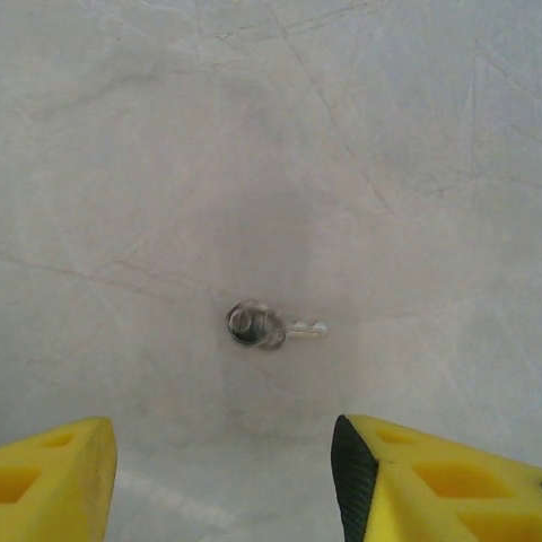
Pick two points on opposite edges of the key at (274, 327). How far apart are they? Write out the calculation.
Physical span ~ 1.1 cm
Edges: (268, 350), (279, 315)
Span in the image = sqrt((279 - 268)**2 + (350 - 315)**2) = 37 px
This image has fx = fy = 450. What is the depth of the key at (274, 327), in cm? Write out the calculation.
Depth = focal length * physical span / span in the image = 450 * 1.1 / 37 = 13.4 cm
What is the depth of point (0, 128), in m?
0.14
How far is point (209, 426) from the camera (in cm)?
13.9
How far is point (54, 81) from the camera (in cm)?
13.2
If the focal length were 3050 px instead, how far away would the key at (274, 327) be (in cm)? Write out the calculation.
Depth = focal length * physical span / span in the image = 3050 * 1.1 / 37 = 90.7 cm
